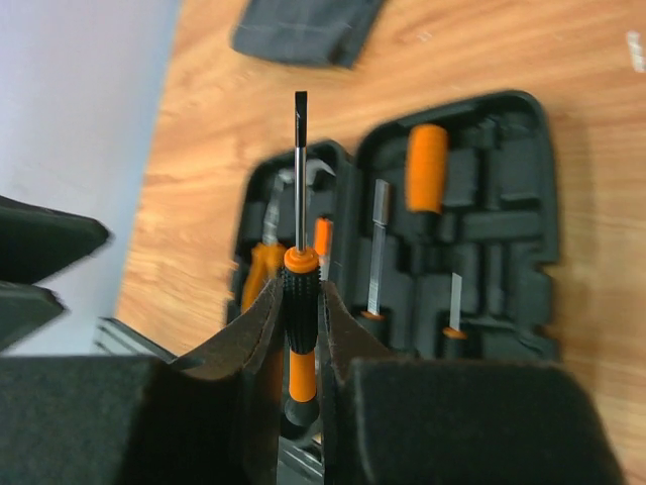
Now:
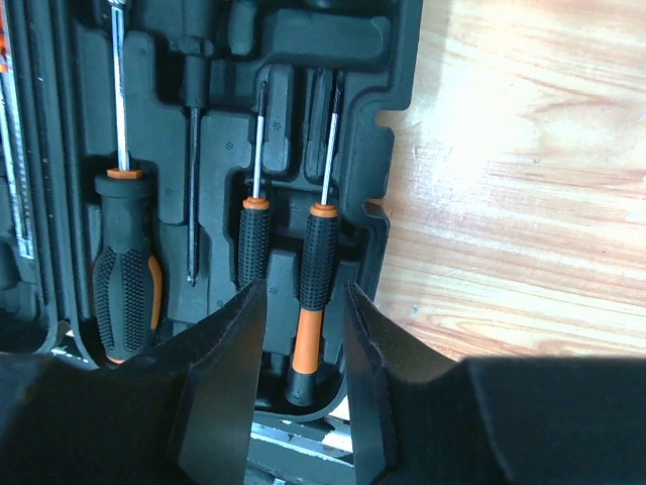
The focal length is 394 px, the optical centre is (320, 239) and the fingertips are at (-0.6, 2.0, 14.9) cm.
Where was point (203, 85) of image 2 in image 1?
[422, 260]
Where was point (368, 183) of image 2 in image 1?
[534, 313]
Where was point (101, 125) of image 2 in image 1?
[363, 287]
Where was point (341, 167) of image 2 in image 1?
[514, 305]
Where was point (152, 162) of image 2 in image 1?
[390, 308]
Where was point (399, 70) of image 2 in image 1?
[547, 236]
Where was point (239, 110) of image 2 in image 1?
[445, 274]
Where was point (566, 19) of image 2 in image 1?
out of view
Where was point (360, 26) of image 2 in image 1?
[522, 216]
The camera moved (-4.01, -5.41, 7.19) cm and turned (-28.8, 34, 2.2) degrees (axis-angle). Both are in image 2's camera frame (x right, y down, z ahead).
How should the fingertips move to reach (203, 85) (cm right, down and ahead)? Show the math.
Same point in image 1: (422, 260)
Lens distortion: small
Corrected for the turn = (422, 260) rotated by (28.8, -34, -2.2) degrees = (169, 40)
Disparity in y = 40 - 85 = -45 px
Pixels from centre = 40 - 239 = -199 px
Depth = (focal length * move down - pixels from centre * move ahead) / disparity = (394 * (-5.41) - (-199) * 7.19) / (-45) = (-2131.54 - (-1430.81)) / (-45) = -700.73 / (-45) = 15.6 cm
Right of the camera = (x - centre x) * depth / focal length = (203 - 320) * 15.6 / 394 = -4.6 cm
Down from the camera = (y - centre y) * depth / focal length = (85 - 239) * 15.6 / 394 = -6.1 cm
Offset = (right, down, depth) - fingertips = (-4.6, -6.1, 15.6) - (-0.6, 2.0, 14.9) = (-4.0, -8.1, 0.7) cm
Between the fingers? no
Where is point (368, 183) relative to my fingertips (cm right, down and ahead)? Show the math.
Same point in image 1: (534, 313)
Lens distortion: small
Corrected for the turn = (534, 313) rotated by (28.8, -34, -2.2) degrees = (279, 104)
Disparity in x = 279 - 368 = -89 px
Pixels from centre = 279 - 320 = -41 px
Depth = (focal length * move right - pixels from centre * move ahead) / disparity = (394 * (-4.01) - (-41) * 7.19) / (-89) = (-1579.94 - (-294.79)) / (-89) = -1285.15 / (-89) = 14.4 cm
Right of the camera = (x - centre x) * depth / focal length = (368 - 320) * 14.4 / 394 = 1.8 cm
Down from the camera = (y - centre y) * depth / focal length = (183 - 239) * 14.4 / 394 = -2.0 cm
Offset = (right, down, depth) - fingertips = (1.8, -2.0, 14.4) - (-0.6, 2.0, 14.9) = (2.4, -4.0, -0.5) cm
Between the fingers? no
